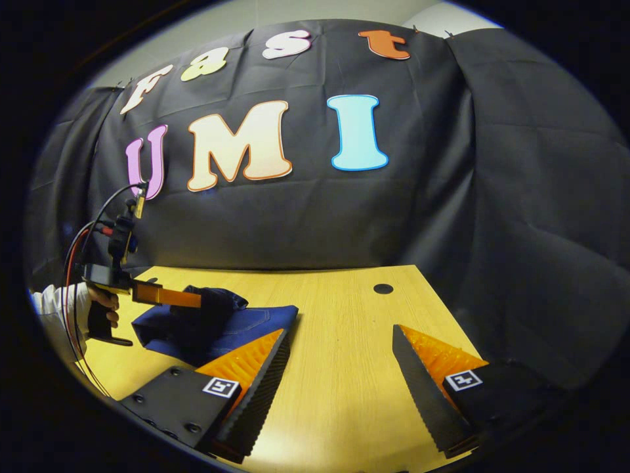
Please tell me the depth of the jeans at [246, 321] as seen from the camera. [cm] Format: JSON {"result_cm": 40.3}
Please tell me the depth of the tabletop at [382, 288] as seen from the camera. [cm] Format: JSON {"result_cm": 57.4}
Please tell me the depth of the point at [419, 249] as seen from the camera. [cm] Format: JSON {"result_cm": 71.2}
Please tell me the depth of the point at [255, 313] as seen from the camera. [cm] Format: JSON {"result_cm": 43.2}
